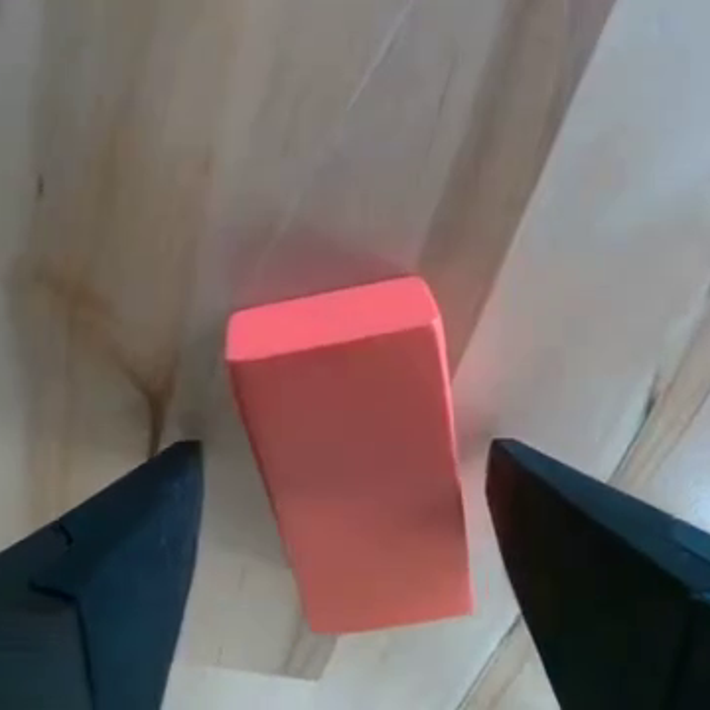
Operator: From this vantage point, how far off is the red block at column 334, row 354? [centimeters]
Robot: 8.6 centimeters
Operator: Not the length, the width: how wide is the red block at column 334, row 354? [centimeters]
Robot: 2.8 centimeters
